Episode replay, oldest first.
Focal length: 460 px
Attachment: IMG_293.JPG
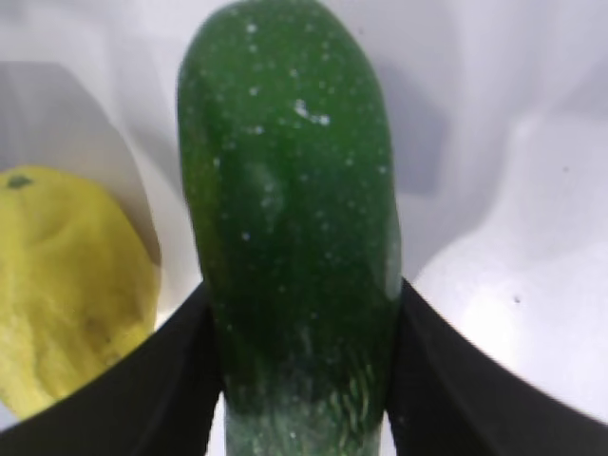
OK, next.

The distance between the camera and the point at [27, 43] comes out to 12.0 cm.
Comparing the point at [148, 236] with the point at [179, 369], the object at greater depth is the point at [148, 236].
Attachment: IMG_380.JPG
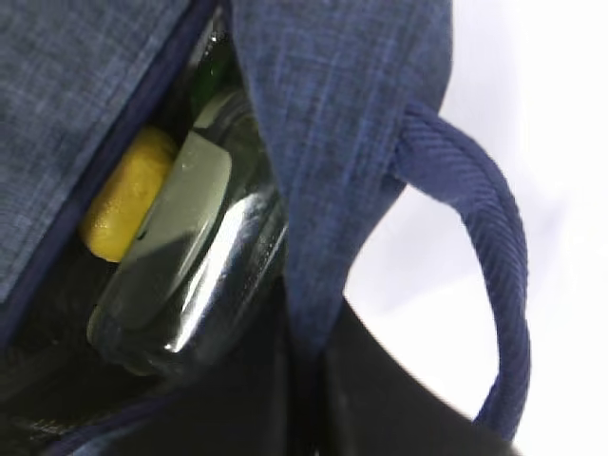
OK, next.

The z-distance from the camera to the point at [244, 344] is 8.6 cm.
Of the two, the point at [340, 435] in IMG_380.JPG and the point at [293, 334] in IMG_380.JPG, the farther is the point at [293, 334] in IMG_380.JPG.
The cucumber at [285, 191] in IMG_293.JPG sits 7.7 cm from the camera.
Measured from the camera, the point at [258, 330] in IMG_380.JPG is 9.1 cm away.
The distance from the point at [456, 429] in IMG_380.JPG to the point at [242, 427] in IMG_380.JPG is 2.8 cm.
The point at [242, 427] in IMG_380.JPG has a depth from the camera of 6.2 cm.
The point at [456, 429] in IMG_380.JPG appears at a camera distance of 6.1 cm.
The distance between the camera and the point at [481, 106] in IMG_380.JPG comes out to 23.1 cm.
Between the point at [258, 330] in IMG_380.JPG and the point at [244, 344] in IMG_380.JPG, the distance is 0.6 cm.
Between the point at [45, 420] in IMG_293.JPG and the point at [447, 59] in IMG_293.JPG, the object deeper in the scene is the point at [447, 59] in IMG_293.JPG.
